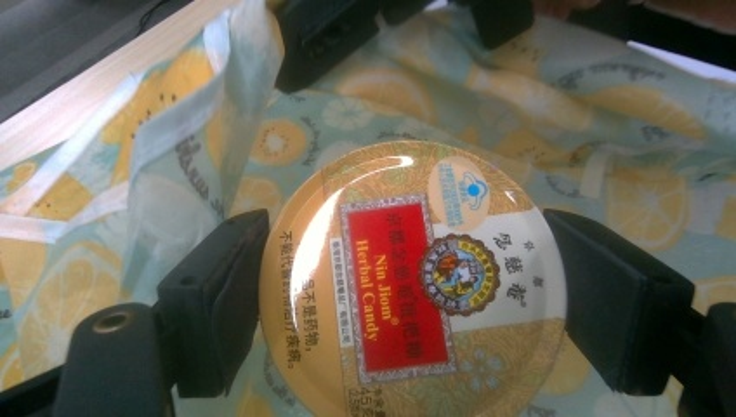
Prompt: Depth of the surface at (467, 311) from the viewer?
(1) 7 cm (2) 5 cm
Response: (1)

Prompt: Need depth of the surface at (58, 202) from the camera.
(1) 25 cm (2) 16 cm
Response: (1)

Prompt: Estimate the depth separation of the surface at (559, 32) relative to the surface at (363, 171).
(1) 5 cm (2) 2 cm (3) 4 cm
Response: (1)

Prompt: is the surface at (611, 23) behind the surface at (297, 77) depth-wise
(1) Yes (2) No
Response: (1)

Prompt: Estimate the distance from the camera to the surface at (16, 245).
(1) 16 cm (2) 23 cm
Response: (2)

Prompt: Distance, the surface at (363, 171) to the surface at (467, 311)?
(1) 19 cm (2) 11 cm (3) 6 cm (4) 4 cm
Response: (4)

